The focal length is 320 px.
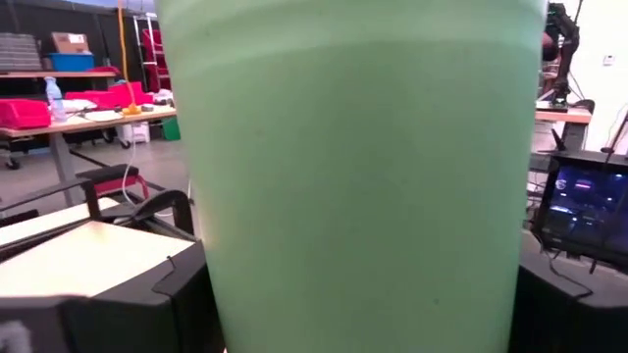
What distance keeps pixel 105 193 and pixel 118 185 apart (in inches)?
3.75

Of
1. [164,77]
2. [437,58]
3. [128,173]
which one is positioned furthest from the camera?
[164,77]

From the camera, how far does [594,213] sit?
5.691 ft

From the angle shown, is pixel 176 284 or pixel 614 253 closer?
pixel 176 284

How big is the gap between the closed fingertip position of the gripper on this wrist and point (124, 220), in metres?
0.501

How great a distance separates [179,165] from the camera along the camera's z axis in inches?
134.26

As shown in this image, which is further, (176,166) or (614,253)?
(176,166)

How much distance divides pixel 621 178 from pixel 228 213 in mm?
2259

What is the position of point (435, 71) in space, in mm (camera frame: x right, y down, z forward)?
(17, -15, 44)

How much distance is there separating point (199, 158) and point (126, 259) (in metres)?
0.169

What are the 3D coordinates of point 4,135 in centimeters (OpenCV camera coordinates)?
(-150.3, -19.9, 151.6)

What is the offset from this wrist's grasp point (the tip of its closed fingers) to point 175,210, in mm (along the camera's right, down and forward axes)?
(-257, 40, 445)

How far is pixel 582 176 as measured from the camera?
1.749 metres

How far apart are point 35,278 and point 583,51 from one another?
382.3 cm

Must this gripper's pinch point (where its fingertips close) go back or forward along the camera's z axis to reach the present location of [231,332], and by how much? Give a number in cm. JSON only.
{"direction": "back", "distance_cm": 4.2}

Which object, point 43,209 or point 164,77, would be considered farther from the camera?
point 164,77

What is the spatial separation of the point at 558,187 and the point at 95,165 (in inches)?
150.74

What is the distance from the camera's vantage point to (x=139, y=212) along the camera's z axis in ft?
1.640

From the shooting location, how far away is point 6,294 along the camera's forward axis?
160 millimetres

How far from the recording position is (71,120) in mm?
1750

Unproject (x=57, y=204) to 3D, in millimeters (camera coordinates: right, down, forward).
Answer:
(-1931, 206, 2344)

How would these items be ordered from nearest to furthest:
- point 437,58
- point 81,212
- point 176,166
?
point 437,58, point 81,212, point 176,166

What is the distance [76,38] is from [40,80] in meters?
0.617

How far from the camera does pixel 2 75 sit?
9.324 feet

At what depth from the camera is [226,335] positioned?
7.0 centimetres

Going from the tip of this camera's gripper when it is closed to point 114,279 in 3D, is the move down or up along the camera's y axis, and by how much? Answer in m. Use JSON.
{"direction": "down", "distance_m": 0.038}

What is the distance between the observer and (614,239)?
166.5 cm
